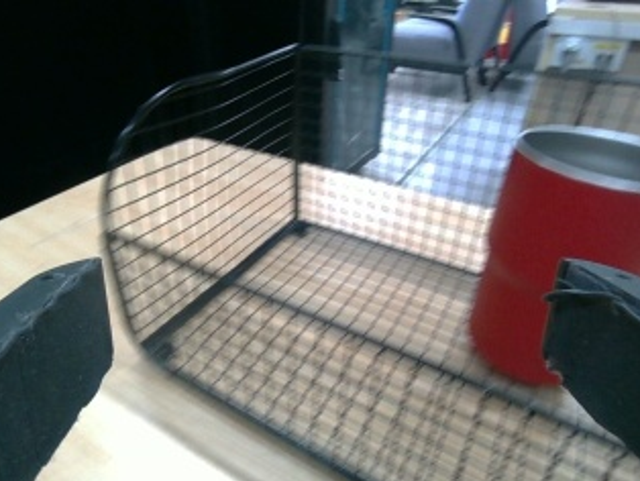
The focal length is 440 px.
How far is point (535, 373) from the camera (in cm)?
25.2
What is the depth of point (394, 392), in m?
0.27
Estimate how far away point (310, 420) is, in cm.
25.2
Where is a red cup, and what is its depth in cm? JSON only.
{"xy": [588, 245], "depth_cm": 20.1}
